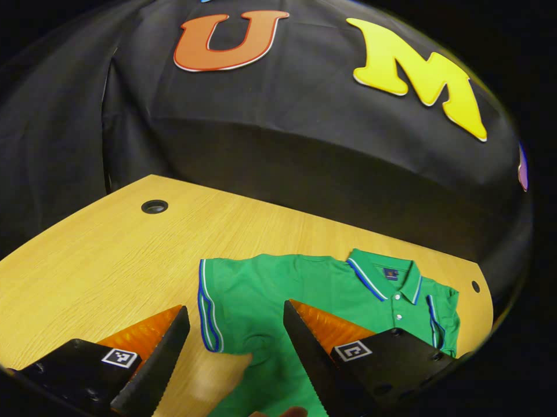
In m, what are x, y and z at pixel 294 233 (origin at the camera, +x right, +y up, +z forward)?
(0.029, -0.051, 0.329)

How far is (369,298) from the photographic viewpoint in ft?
0.723

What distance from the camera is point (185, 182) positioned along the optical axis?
1.324 feet

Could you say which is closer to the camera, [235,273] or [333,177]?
[235,273]

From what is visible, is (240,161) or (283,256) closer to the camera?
(283,256)

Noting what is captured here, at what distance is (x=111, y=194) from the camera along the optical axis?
285mm

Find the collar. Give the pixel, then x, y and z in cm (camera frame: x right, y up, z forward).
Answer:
(392, 273), at (21.8, -13.1, 27.8)

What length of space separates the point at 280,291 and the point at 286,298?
14mm

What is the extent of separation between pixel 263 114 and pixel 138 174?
39.7 cm

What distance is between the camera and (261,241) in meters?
0.289

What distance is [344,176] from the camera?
33.9cm

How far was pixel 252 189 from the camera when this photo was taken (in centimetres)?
38.8

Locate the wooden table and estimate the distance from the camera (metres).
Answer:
(91, 272), 0.131 metres

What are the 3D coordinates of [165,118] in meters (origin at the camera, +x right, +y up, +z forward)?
(-0.244, 0.240, 0.320)

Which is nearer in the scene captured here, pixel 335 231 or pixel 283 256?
pixel 283 256

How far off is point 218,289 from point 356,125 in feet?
1.187

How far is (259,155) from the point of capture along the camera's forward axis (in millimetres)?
346

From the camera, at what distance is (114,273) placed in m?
0.148

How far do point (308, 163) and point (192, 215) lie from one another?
9.46 inches
